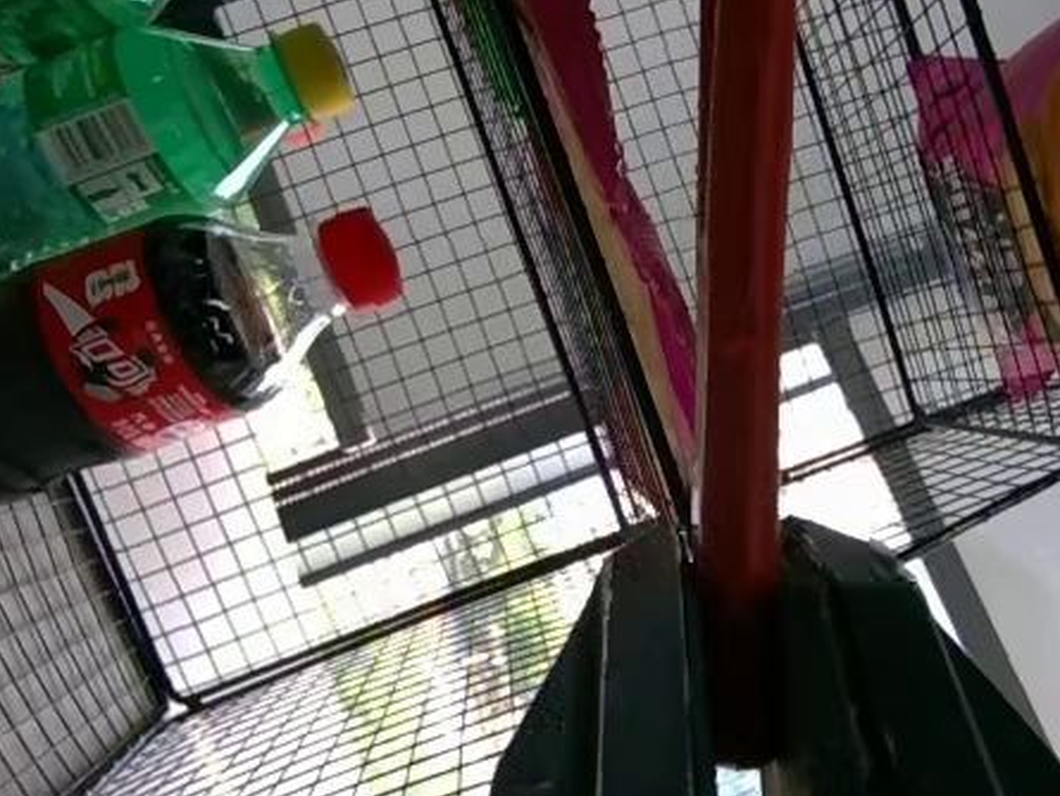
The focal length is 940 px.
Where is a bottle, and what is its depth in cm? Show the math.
Pixel: (120, 346)
Opposite edges: (91, 247), (162, 444)
Span in pixels = √((162 - 91)² + (444 - 247)²) = 209 px
Actual span ≈ 5.8 cm
Distance from the camera = focal length × actual span / span in pixels = 940 × 5.8 / 209 = 26.1 cm
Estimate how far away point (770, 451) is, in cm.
7.9
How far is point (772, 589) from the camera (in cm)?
8.2
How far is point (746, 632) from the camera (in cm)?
8.2
